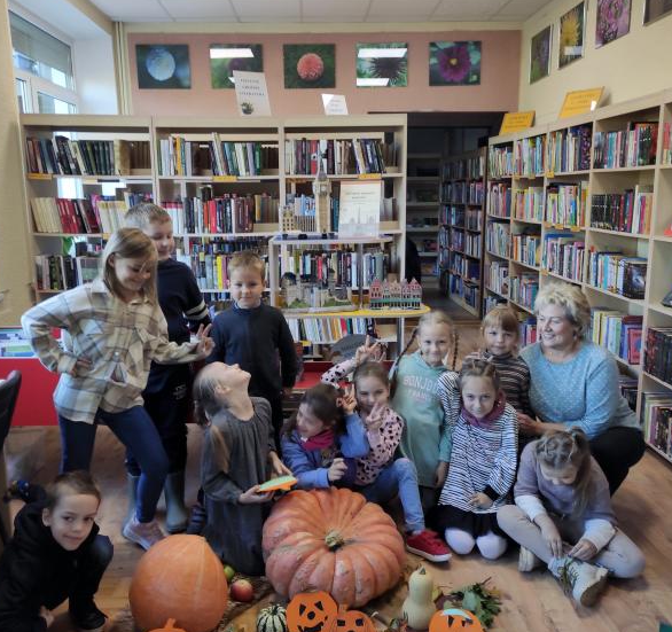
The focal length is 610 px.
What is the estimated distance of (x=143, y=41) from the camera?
22.5 ft

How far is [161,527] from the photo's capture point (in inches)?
105

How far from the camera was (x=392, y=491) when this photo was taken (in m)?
2.57

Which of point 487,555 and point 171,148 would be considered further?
point 171,148

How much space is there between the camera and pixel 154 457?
2.27 metres

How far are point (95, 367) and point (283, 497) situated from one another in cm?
84

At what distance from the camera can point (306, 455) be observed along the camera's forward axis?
2493mm

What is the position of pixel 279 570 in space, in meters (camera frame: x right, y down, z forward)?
(-0.19, 0.86, 2.05)

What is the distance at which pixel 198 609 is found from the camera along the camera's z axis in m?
1.92

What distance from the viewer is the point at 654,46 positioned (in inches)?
172

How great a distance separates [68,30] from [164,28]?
1.01 metres

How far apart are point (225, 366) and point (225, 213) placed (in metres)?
2.68

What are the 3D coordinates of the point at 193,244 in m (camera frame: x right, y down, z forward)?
(-1.17, -0.58, 4.96)

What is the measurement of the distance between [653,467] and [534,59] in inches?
191

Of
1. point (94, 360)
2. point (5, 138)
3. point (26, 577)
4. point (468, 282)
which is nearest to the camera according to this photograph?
point (26, 577)

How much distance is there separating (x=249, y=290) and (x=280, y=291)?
1.00 m

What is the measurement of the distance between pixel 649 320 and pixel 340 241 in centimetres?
189

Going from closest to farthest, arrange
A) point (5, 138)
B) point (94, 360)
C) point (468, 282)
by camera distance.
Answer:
1. point (94, 360)
2. point (5, 138)
3. point (468, 282)

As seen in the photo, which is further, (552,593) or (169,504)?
(169,504)

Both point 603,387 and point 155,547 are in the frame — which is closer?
point 155,547

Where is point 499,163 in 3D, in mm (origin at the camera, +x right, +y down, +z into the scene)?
(1807, -1687, 6717)

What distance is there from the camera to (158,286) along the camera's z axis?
258 centimetres

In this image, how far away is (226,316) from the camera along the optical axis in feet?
8.74
